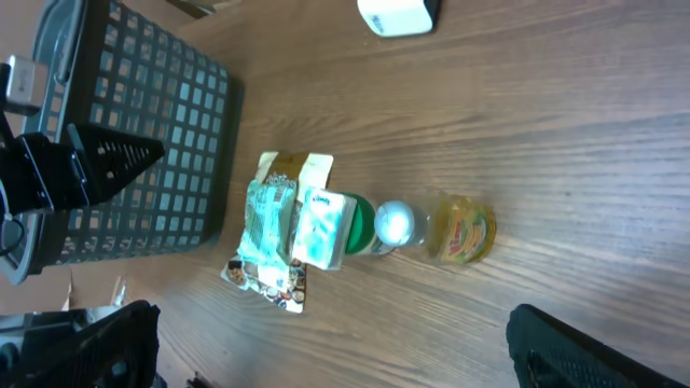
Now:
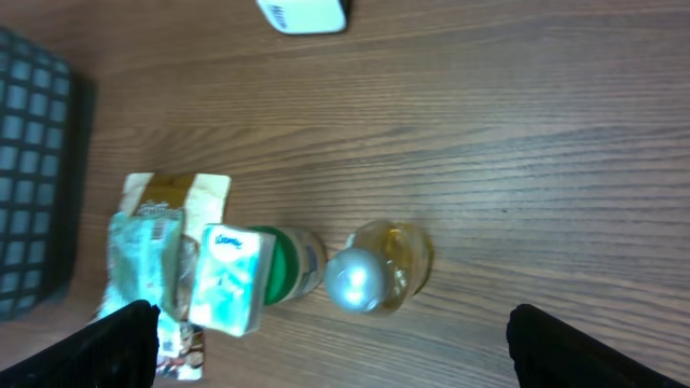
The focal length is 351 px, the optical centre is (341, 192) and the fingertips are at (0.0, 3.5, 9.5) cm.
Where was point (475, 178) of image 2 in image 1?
[542, 162]
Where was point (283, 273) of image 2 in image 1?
[360, 229]
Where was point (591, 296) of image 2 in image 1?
[653, 282]
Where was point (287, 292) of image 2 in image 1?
[364, 245]
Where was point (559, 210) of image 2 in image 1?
[626, 196]
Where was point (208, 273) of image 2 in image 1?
[307, 222]
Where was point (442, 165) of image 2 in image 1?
[511, 150]
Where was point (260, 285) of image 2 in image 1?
[342, 235]
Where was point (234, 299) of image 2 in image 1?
[323, 242]
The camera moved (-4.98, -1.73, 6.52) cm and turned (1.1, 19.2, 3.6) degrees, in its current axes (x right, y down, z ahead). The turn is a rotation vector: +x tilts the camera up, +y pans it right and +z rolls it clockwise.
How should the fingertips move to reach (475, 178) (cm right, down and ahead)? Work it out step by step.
Same point in image 1: (542, 162)
Lens distortion: small
With the camera's turn undone = (542, 162) rotated by (-1.1, -19.2, -3.6) degrees = (405, 164)
Disparity in x = 405 - 475 = -70 px
Pixels from centre = 405 - 341 = 64 px
Depth = (focal length * move right - pixels from centre * move ahead) / disparity = (351 * (-4.98) - 64 * 6.52) / (-70) = (-1747.98 - 417.28) / (-70) = -2165.26 / (-70) = 30.9 cm
Right of the camera = (x - centre x) * depth / focal length = (475 - 341) * 30.9 / 351 = 11.8 cm
Down from the camera = (y - centre y) * depth / focal length = (178 - 192) * 30.9 / 351 = -1.2 cm
Offset = (right, down, depth) - fingertips = (11.8, -1.2, 30.9) - (0.0, 3.5, 9.5) = (11.8, -4.7, 21.4) cm
Between the fingers? no
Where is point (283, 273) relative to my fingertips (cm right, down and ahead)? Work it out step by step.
Same point in image 1: (360, 229)
Lens distortion: small
With the camera's turn undone = (360, 229) rotated by (-1.1, -19.2, -3.6) degrees = (242, 240)
Disparity in x = 242 - 283 = -41 px
Pixels from centre = 242 - 341 = -99 px
Depth = (focal length * move right - pixels from centre * move ahead) / disparity = (351 * (-4.98) - (-99) * 6.52) / (-41) = (-1747.98 - (-645.48)) / (-41) = -1102.5 / (-41) = 26.9 cm
Right of the camera = (x - centre x) * depth / focal length = (283 - 341) * 26.9 / 351 = -4.4 cm
Down from the camera = (y - centre y) * depth / focal length = (273 - 192) * 26.9 / 351 = 6.2 cm
Offset = (right, down, depth) - fingertips = (-4.4, 6.2, 26.9) - (0.0, 3.5, 9.5) = (-4.4, 2.7, 17.4) cm
Between the fingers? no
